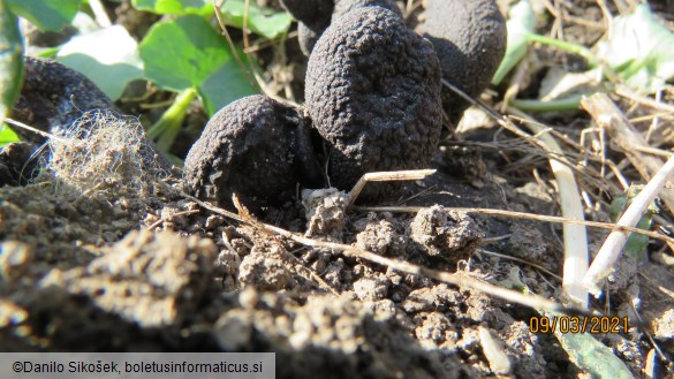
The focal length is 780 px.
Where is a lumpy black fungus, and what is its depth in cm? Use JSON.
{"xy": [373, 95], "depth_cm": 12.6}
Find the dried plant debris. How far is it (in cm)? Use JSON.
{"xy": [106, 154], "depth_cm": 12.3}
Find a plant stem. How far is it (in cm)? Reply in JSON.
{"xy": [547, 105], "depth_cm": 16.9}
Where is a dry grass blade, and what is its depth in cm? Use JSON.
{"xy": [570, 212], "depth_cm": 13.8}
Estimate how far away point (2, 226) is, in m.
0.101
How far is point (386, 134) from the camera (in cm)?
12.5
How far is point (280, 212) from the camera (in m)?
0.128
